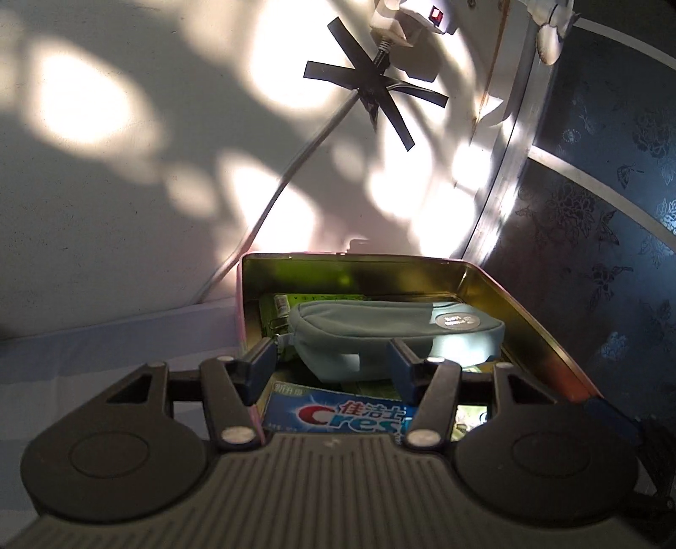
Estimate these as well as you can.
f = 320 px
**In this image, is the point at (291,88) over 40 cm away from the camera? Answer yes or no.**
No.

